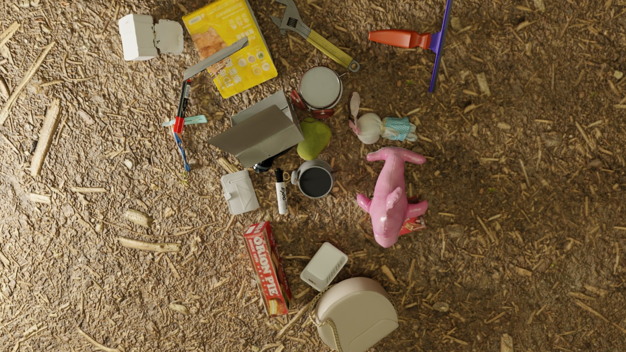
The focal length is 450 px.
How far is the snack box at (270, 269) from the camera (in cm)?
122.0
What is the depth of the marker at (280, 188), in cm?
122.3
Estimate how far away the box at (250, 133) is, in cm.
102.5
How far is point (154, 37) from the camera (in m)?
1.103
